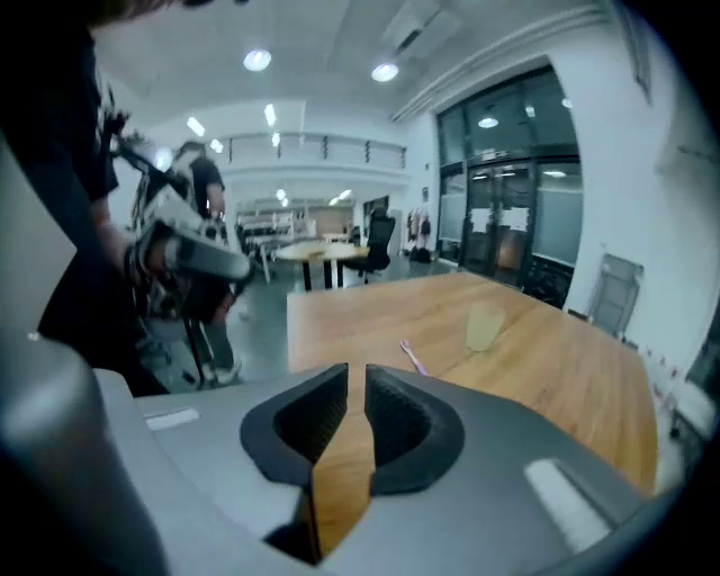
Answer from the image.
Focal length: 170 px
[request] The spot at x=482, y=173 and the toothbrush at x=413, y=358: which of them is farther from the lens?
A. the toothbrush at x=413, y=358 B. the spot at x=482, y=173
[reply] B
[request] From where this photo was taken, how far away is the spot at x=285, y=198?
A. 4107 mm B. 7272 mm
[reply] A
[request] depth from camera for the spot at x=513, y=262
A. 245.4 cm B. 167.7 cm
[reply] A
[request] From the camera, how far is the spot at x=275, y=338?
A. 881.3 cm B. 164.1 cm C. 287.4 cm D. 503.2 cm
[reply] B
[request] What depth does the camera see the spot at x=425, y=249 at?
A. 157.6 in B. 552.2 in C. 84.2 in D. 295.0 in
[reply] A
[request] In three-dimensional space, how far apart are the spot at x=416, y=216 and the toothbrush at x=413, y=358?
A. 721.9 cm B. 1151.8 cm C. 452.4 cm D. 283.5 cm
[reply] C
